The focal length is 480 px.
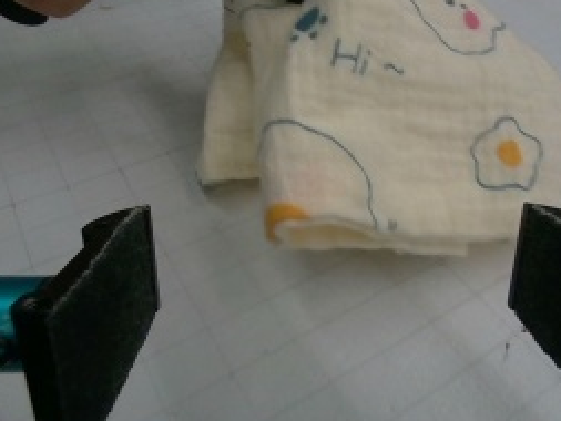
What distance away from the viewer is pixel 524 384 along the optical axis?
0.528ft

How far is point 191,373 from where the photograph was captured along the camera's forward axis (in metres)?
0.160

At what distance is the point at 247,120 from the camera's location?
0.667 feet

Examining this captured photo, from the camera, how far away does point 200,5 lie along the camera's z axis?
1.161 feet

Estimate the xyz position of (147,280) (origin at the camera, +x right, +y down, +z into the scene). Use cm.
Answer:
(-2.8, 1.5, 10.0)

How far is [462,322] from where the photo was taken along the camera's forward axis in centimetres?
17.7

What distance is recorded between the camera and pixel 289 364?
0.164 m

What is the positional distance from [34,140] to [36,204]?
4.7 centimetres

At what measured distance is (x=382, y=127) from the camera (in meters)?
0.168

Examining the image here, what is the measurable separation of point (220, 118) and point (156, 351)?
0.097 meters

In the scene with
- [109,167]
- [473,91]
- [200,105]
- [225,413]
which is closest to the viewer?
[225,413]

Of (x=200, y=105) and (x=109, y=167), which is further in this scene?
(x=200, y=105)

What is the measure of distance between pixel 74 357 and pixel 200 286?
11.6 centimetres

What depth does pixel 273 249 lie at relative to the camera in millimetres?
198

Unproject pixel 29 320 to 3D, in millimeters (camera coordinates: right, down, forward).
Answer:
(-33, 15, 64)

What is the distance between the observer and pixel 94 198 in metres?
0.215

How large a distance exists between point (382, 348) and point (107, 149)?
0.527 feet

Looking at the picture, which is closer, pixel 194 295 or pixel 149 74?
pixel 194 295

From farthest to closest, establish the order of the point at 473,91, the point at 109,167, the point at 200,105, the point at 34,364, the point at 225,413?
the point at 200,105, the point at 109,167, the point at 473,91, the point at 225,413, the point at 34,364

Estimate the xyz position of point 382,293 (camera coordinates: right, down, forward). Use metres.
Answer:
(0.039, 0.032, 0.185)

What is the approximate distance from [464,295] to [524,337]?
0.082 ft

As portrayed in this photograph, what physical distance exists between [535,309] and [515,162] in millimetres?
108
